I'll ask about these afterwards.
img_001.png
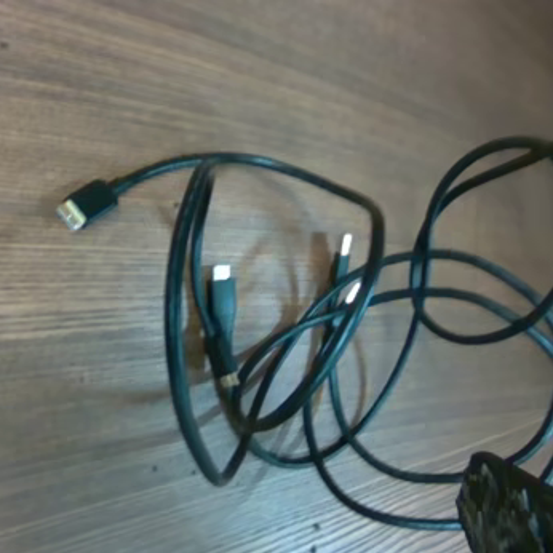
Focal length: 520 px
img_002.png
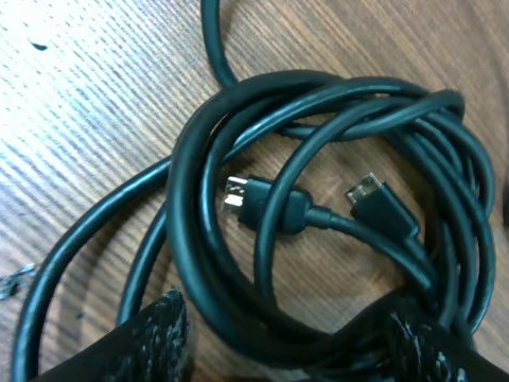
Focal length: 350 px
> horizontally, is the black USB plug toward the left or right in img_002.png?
Right
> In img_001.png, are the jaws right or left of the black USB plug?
Right
